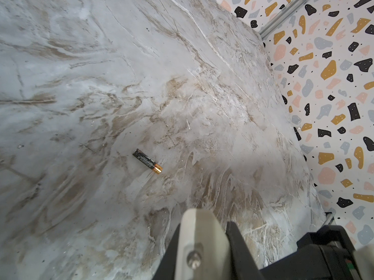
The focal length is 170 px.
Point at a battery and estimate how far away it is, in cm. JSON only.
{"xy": [147, 161], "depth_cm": 22.6}
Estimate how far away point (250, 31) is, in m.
0.659
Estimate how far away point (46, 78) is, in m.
0.190
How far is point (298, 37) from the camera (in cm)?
67.1
